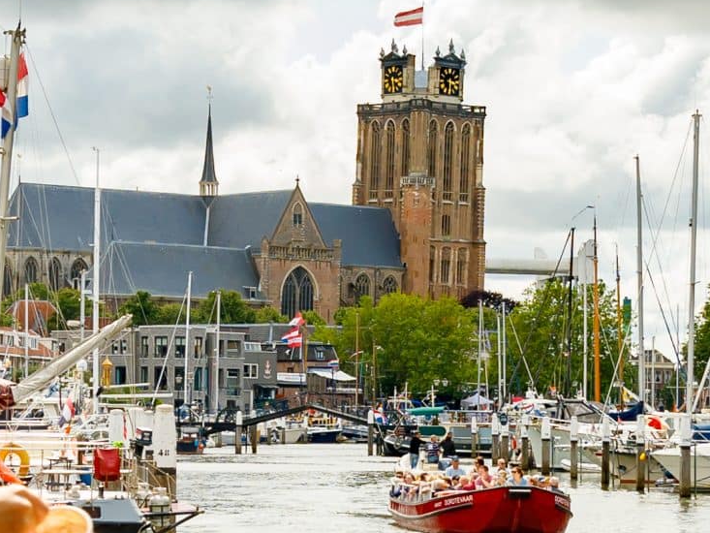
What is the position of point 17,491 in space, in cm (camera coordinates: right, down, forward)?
(-48, 32, 262)

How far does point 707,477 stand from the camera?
195 ft

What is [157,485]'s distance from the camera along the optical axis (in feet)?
122

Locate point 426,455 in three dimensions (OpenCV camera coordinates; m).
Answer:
(1.94, 5.15, 50.72)

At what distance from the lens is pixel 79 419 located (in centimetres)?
5460

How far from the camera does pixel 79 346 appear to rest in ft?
112

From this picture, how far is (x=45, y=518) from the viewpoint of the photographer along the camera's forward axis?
272cm

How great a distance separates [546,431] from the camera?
74.7 meters

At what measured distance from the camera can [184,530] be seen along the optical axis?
40.6 metres

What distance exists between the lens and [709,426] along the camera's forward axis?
214 ft

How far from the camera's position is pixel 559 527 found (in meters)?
39.5

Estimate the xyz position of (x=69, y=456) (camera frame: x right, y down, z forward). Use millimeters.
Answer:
(-5526, 3687, 35596)
